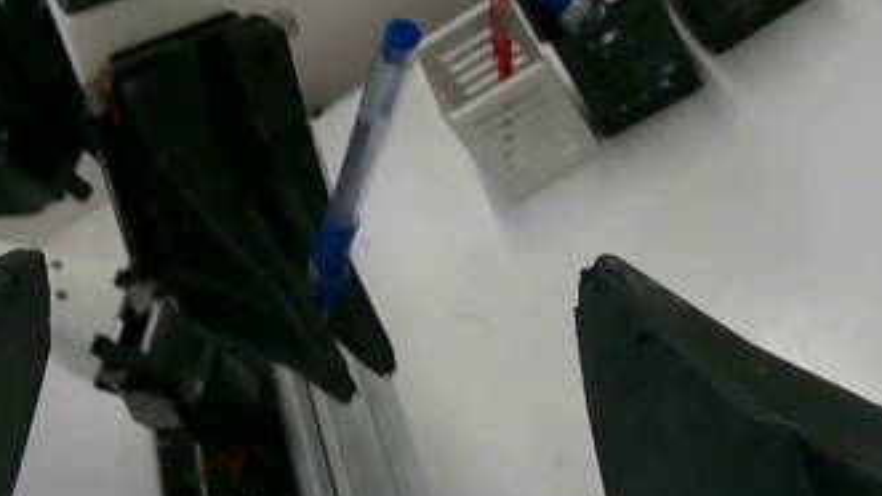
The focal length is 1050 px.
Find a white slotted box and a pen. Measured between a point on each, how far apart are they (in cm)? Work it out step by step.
White slotted box: at (520, 121), depth ~ 69.2 cm
Pen: at (331, 254), depth ~ 31.4 cm
Offset across the image ~ 12.6 cm
Depth offset = 69.2 - 31.4 = 37.8 cm
Total distance = sqrt(offset across the image**2 + depth offset**2) = sqrt(12.6**2 + 37.8**2) = 39.8 cm
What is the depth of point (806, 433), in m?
0.083
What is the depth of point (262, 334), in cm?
34.8
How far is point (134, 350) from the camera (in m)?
0.639
